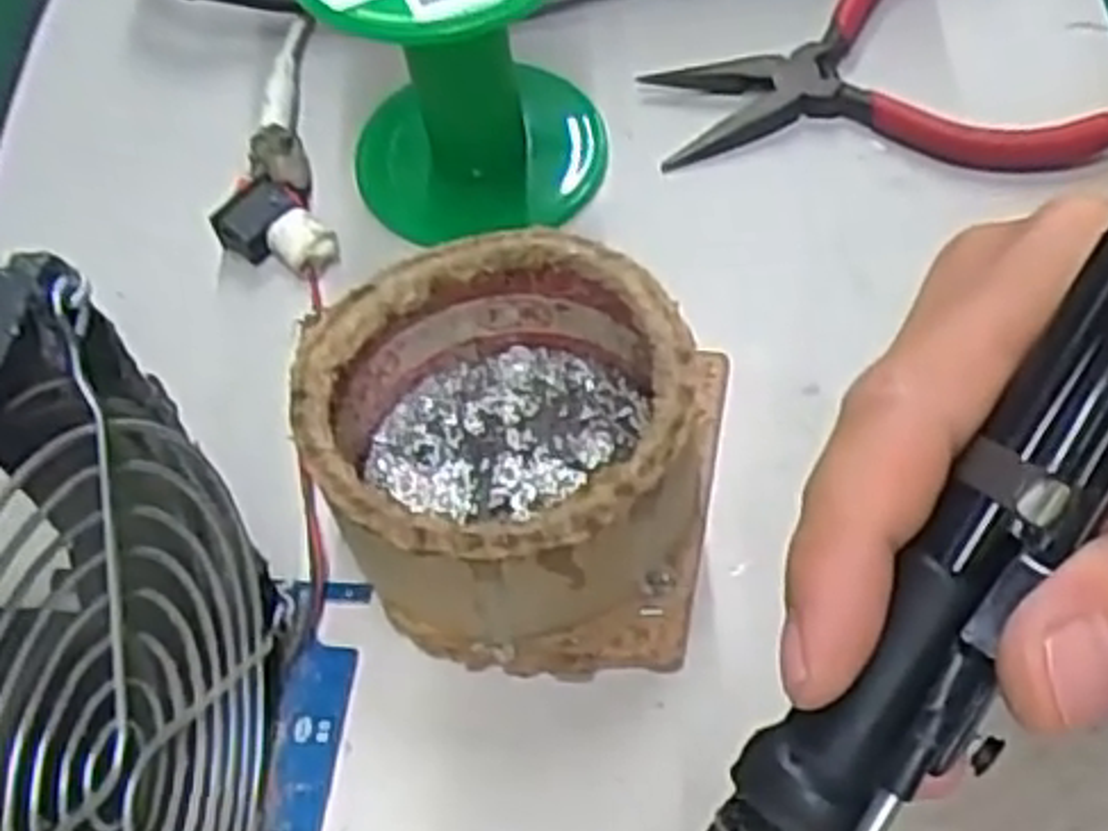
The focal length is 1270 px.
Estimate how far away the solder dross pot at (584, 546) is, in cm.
28.3
